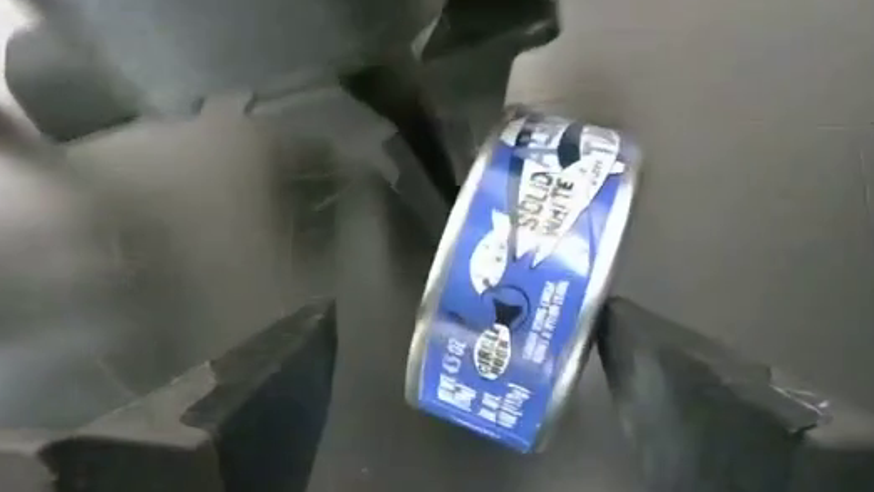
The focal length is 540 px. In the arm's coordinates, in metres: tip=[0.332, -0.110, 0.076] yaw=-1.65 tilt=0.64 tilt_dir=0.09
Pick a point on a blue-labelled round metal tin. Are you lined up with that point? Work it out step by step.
Blue-labelled round metal tin: at (524, 276)
Where the gripper would land if lowered vertically: (469, 318)
Gap right in the picture ≈ 0.010 m
Gap up in the picture ≈ 0.007 m
Picture right, in the arm's axes = (cos(yaw), sin(yaw)) = (cos(-1.65), sin(-1.65)) = (-0.079, -0.997)
Picture up, in the arm's axes = (-sin(yaw), cos(yaw)) = (0.997, -0.079)
Move = gap right × picture right + gap up × picture up = 0.010 × (-0.079, -0.997) + 0.007 × (0.997, -0.079) = (0.006, -0.011) m
Goal = tip + move = (0.332, -0.110) + (0.006, -0.011) = (0.338, -0.121) m
Distance to move = √(0.006² + (-0.011)²) = 0.013 m
Lined up (within 0.02 m)? 0.013 < 0.02, so yes
